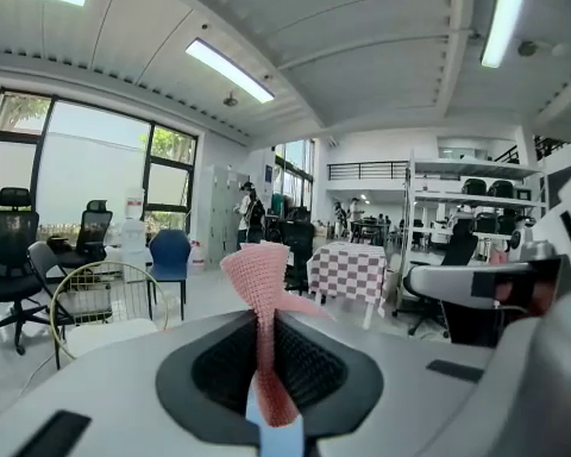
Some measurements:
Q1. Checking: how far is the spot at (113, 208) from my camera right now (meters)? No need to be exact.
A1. 1.9

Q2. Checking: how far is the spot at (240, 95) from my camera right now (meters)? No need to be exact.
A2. 2.2

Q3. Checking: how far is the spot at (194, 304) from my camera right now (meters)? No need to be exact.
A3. 1.7

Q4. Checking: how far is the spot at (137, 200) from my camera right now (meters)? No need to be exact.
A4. 1.9

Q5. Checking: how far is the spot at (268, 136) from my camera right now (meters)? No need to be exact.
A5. 3.4

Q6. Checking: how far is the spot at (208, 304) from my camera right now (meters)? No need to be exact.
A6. 1.8

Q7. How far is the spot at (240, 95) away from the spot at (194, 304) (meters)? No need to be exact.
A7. 2.9

